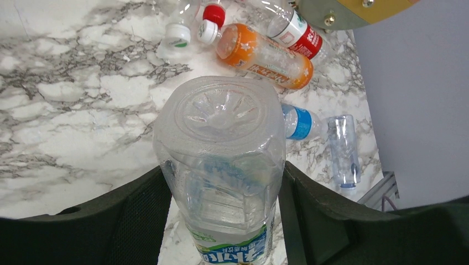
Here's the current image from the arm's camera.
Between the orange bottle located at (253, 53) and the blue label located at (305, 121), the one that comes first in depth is the orange bottle.
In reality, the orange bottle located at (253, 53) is 2.3 in wide.
